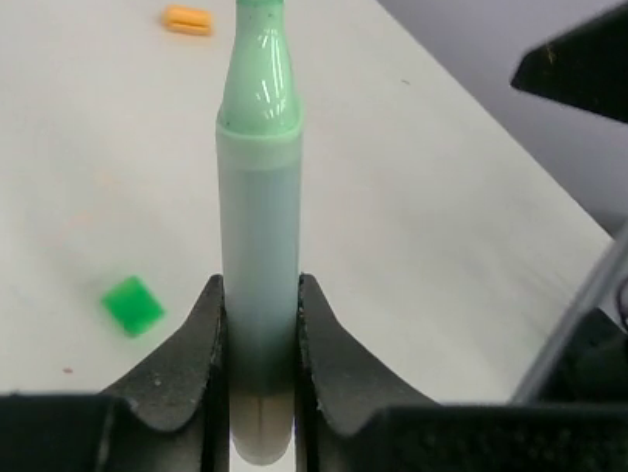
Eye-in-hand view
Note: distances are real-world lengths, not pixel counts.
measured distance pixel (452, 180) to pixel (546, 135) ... 226 millimetres.
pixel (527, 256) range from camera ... 594 millimetres.
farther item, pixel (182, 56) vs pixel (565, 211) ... Pixel (565, 211).
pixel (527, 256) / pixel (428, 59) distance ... 268 millimetres.
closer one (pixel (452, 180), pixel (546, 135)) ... Pixel (452, 180).
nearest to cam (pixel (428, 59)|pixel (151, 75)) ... Pixel (151, 75).
